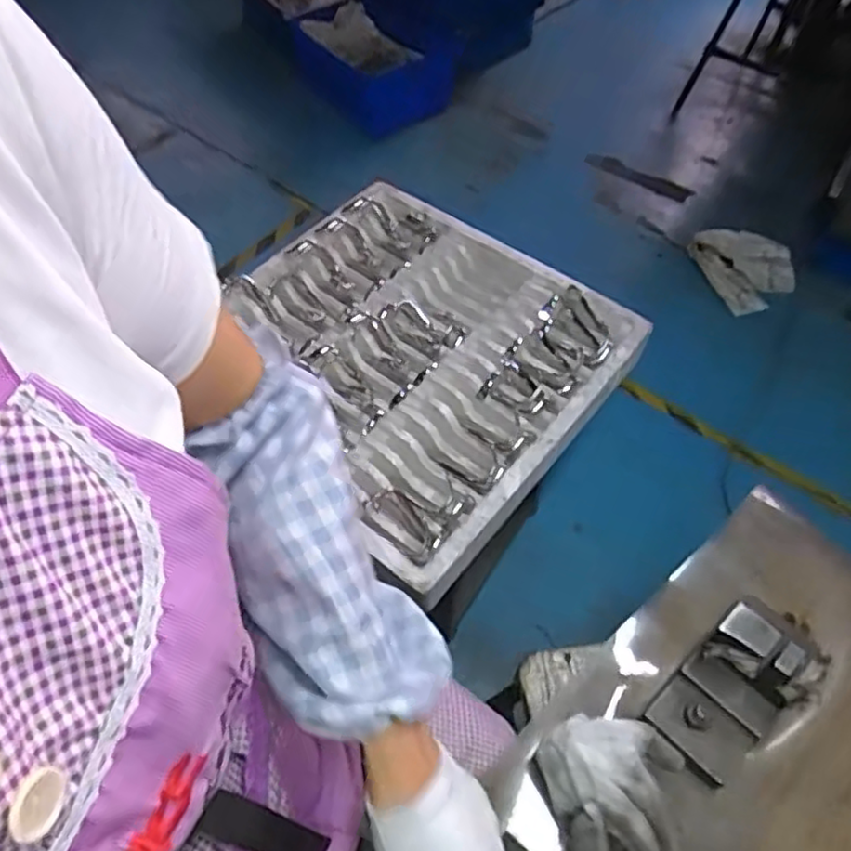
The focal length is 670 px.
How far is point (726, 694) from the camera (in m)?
0.424
